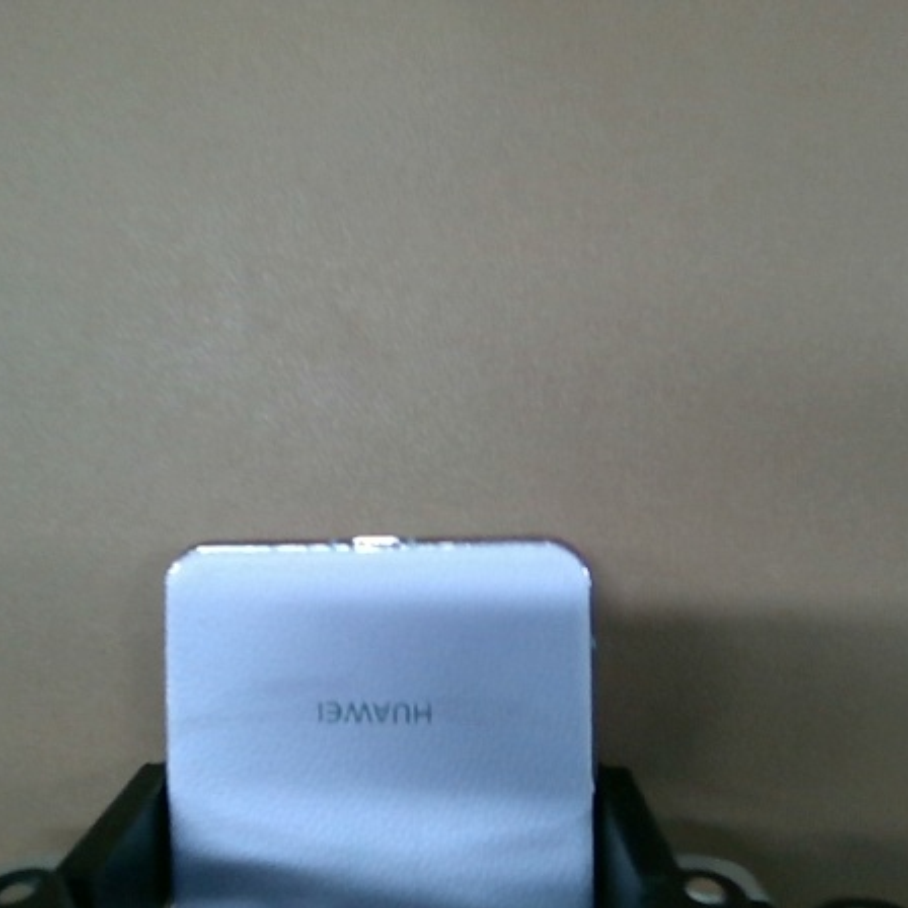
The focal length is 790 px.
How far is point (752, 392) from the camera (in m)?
0.15
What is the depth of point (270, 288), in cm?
15.2
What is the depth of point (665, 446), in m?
0.15
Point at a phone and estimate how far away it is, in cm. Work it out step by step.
Pixel: (382, 765)
Edge pixels: (169, 758), (593, 753)
Apparent span = sqrt((593 - 169)^2 + (758 - 753)^2) = 424 px
Actual span ≈ 6.9 cm
Distance from the camera = focal length * actual span / apparent span = 790 * 6.9 / 424 = 12.9 cm
